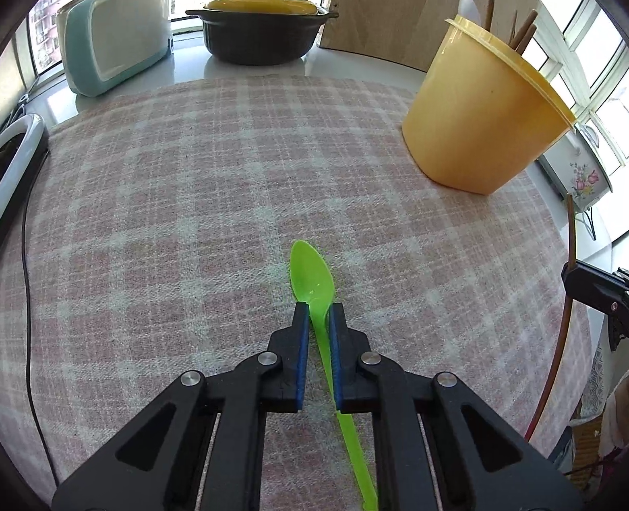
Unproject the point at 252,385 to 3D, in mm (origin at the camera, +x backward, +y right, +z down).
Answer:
(-66, -19, 39)

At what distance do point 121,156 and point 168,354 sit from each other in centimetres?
15.6

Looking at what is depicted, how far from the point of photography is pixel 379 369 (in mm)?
73

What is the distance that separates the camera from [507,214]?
0.224 metres

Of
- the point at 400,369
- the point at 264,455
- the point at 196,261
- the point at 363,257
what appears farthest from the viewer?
the point at 363,257

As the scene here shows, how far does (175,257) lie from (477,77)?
8.98 inches

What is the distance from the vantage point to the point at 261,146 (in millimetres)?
172

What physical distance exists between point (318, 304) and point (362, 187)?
3.85 inches

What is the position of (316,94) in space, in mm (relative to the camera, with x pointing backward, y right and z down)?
(-220, 2, -167)

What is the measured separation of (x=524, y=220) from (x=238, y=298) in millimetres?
338

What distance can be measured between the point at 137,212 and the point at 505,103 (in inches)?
10.15

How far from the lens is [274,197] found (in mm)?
157

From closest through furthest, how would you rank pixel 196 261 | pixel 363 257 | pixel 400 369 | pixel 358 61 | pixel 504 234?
1. pixel 400 369
2. pixel 196 261
3. pixel 363 257
4. pixel 504 234
5. pixel 358 61

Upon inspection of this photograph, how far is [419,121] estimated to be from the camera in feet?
0.614

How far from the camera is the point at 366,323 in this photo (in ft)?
0.450

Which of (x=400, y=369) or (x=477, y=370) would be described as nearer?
(x=400, y=369)

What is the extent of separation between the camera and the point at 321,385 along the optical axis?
0.118m

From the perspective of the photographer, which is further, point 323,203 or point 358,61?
point 358,61

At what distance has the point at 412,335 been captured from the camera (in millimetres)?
140

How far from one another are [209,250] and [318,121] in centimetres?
14.9

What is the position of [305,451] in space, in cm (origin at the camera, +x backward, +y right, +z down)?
(-10.0, -0.5, 10.3)

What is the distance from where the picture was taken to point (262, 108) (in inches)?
7.57

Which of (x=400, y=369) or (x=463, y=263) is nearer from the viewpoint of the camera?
(x=400, y=369)
